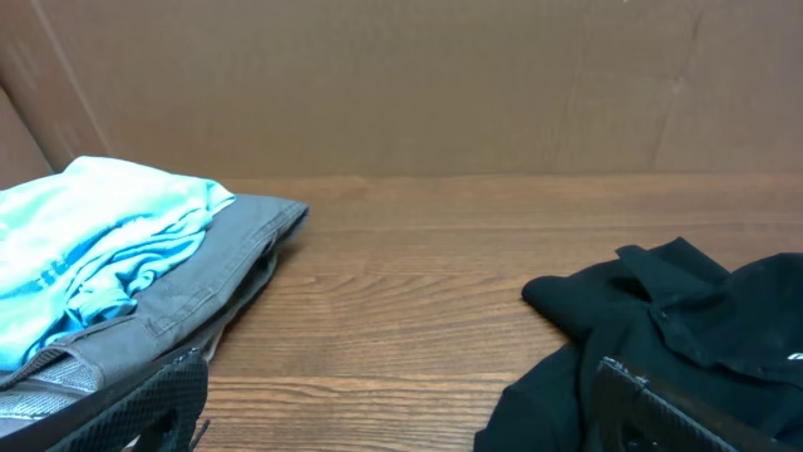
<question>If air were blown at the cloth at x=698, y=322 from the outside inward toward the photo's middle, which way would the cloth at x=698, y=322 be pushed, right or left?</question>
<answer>left</answer>
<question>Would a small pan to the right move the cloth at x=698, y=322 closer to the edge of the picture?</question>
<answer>no</answer>
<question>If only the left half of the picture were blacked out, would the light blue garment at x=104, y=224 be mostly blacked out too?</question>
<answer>yes</answer>
